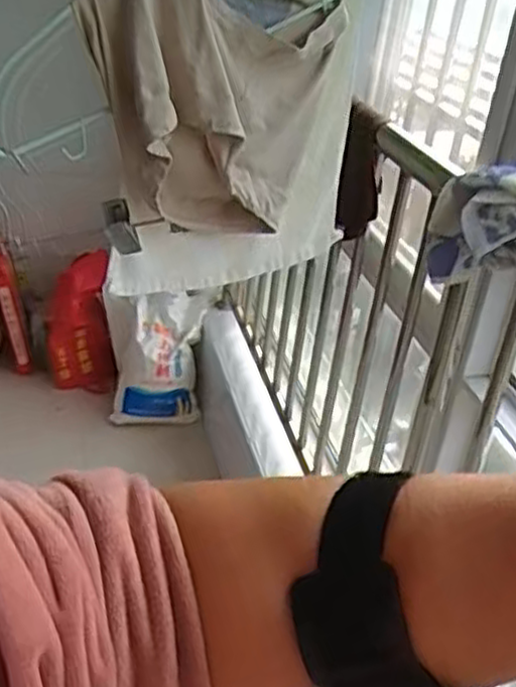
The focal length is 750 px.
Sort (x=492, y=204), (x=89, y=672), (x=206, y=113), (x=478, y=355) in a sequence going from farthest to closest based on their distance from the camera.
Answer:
(x=478, y=355) → (x=492, y=204) → (x=206, y=113) → (x=89, y=672)

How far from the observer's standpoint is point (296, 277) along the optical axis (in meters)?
1.952

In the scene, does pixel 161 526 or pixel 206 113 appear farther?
pixel 206 113

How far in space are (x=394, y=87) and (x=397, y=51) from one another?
7.7cm

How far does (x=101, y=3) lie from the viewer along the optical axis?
62.8 centimetres

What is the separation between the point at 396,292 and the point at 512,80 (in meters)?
0.469

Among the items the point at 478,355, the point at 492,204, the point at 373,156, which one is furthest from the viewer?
the point at 373,156

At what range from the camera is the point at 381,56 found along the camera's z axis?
65.60 inches

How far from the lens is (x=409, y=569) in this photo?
0.244m

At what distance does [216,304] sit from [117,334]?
405 millimetres

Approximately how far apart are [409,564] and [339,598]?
25 mm

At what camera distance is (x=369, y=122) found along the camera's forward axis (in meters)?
1.321

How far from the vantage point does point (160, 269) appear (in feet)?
2.799

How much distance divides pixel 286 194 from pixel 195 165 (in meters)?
0.135

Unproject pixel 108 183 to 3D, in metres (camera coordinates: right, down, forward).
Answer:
(-0.142, -0.152, 0.714)

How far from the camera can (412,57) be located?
68.29 inches

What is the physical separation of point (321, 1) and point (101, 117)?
0.840 ft

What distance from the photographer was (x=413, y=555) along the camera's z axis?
245 millimetres

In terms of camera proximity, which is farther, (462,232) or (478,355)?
(478,355)

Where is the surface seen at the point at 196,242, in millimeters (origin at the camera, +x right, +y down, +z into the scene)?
(-70, -115, 853)

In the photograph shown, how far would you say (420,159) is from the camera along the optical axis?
57.27 inches

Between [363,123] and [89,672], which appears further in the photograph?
[363,123]

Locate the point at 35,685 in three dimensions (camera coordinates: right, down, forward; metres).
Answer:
(-0.063, 0.097, 0.214)
